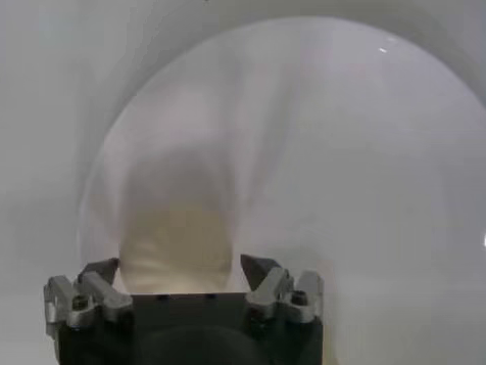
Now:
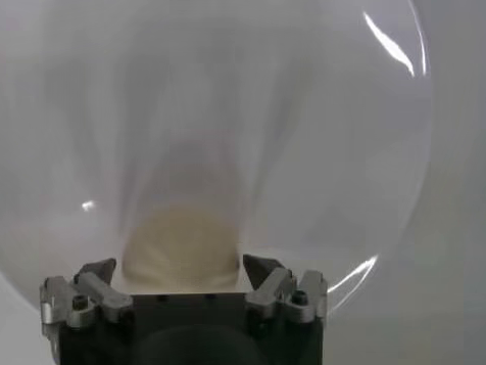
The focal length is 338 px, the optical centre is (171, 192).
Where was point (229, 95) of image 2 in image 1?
[318, 206]
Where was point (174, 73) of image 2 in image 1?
[269, 188]
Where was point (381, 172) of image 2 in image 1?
[469, 276]
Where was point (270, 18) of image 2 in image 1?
[355, 139]
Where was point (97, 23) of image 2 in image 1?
[203, 148]
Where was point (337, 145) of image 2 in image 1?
[422, 250]
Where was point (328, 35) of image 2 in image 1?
[410, 152]
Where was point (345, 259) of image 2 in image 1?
[437, 361]
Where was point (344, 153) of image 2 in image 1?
[430, 258]
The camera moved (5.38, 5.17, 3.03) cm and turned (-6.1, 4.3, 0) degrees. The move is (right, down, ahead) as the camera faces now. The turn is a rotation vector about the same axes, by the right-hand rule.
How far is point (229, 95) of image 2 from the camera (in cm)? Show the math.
Match in image 1: (318, 206)
Lens distortion: small
With the camera's turn undone = (318, 206) rotated by (6.1, -4.3, 0) degrees = (289, 170)
Shift in y = 170 − 95 = 75 px
Pixels from centre = 170 − 192 = -22 px
Depth = (focal length × move down − pixels from centre × move ahead) ÷ shift = (338 × 5.17 − (-22) × 3.03) ÷ 75 = (1747.46 − (-66.66)) ÷ 75 = 1814.12 ÷ 75 = 24.2 cm
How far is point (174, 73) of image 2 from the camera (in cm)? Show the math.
Match in image 1: (269, 188)
Lens distortion: small
With the camera's turn undone = (269, 188) rotated by (6.1, -4.3, 0) degrees = (243, 152)
Shift in y = 152 − 73 = 79 px
Pixels from centre = 152 − 192 = -40 px
Depth = (focal length × move down − pixels from centre × move ahead) ÷ shift = (338 × 5.17 − (-40) × 3.03) ÷ 79 = (1747.46 − (-121.2)) ÷ 79 = 1868.66 ÷ 79 = 23.7 cm
